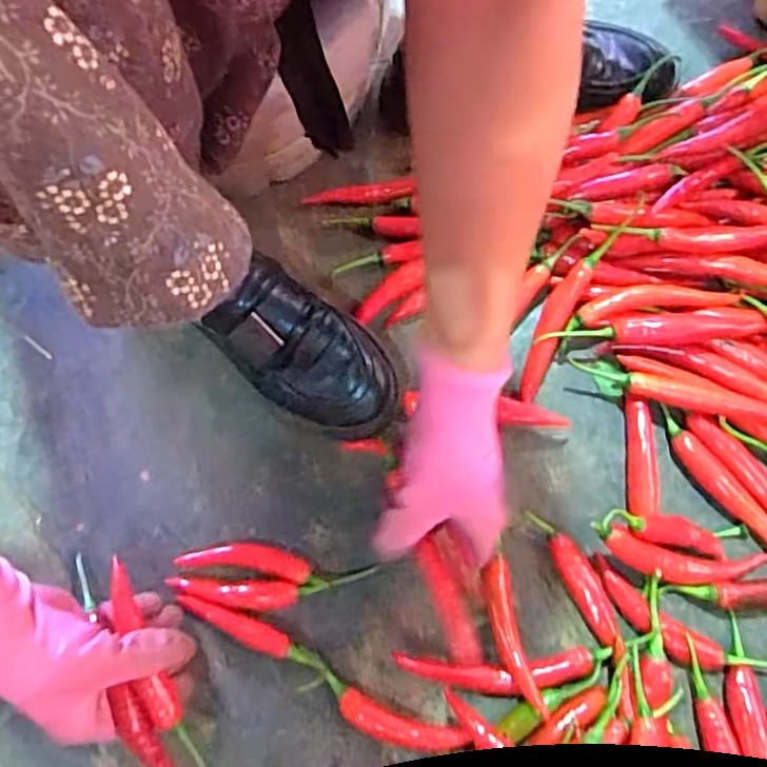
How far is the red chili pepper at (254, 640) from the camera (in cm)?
47.2
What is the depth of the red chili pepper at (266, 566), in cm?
48.5
